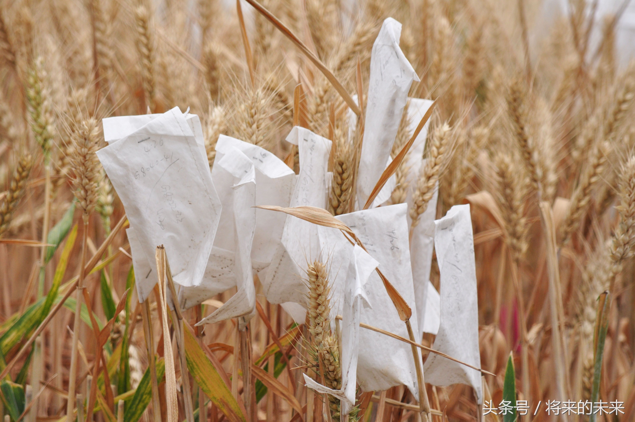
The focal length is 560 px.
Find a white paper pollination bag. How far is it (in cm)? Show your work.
Position in the image: (456, 304)
Endpoints: (456, 206), (456, 382)
Size in pixels = 382 - 206 = 176 px
Actual size ≈ 13.7 cm
Depth = focal length × actual size / size in pixels = 560 × 13.7 / 176 = 43.6 cm
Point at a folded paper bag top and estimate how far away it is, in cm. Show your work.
Position in the image: (383, 103)
Endpoints: (362, 206), (397, 21)
Size in pixels = √((397 - 362)² + (206 - 21)²) = 188 px
Actual size ≈ 14.3 cm
Depth = focal length × actual size / size in pixels = 560 × 14.3 / 188 = 42.6 cm
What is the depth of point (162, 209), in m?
0.394
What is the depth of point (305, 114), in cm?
48.9
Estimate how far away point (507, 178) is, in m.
0.564
